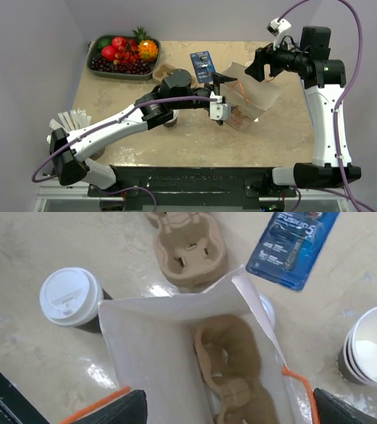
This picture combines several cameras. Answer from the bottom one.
The TCP must translate sideways to align with the cup carrier @ 237,402, by 1 cm to the right.
The lateral move that lines the hand up with the coffee @ 69,298 is 22 cm to the left.
Depth-wise, along the approach, the coffee @ 69,298 lies in front of the fingers by 26 cm.
